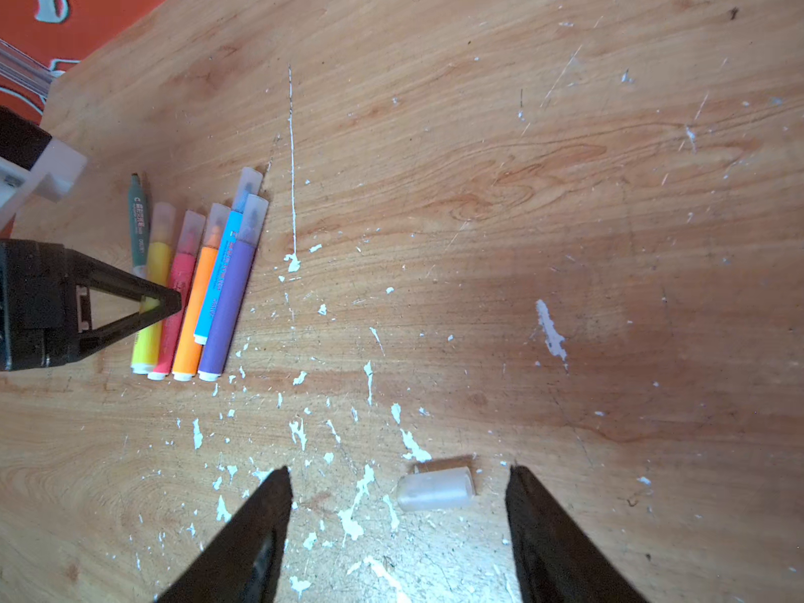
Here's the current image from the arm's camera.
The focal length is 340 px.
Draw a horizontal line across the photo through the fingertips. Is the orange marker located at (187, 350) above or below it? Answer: Above
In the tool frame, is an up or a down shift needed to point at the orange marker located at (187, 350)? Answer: Down
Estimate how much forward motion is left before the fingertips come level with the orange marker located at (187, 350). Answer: Around 15.1 cm
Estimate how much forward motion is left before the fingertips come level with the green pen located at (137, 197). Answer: Around 28.8 cm
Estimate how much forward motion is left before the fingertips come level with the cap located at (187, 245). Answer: Around 21.5 cm
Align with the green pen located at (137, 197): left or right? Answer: Left
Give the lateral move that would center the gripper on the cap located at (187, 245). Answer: Left by 17.8 cm
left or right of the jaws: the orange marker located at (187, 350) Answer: Left
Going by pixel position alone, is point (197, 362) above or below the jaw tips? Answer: Above
